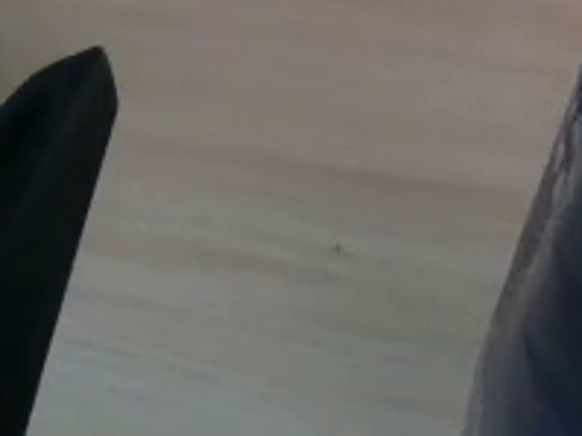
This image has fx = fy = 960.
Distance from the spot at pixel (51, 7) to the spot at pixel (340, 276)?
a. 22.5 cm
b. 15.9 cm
a.

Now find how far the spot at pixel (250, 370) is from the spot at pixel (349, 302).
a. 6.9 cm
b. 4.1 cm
b.

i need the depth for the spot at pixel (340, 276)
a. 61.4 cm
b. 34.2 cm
b.

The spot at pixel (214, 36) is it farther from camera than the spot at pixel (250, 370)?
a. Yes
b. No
a.

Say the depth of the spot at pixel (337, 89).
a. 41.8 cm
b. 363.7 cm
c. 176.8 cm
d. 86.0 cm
a.

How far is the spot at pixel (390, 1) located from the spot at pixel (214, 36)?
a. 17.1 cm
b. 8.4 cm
b.

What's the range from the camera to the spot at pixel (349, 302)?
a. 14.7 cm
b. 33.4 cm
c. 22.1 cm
b.

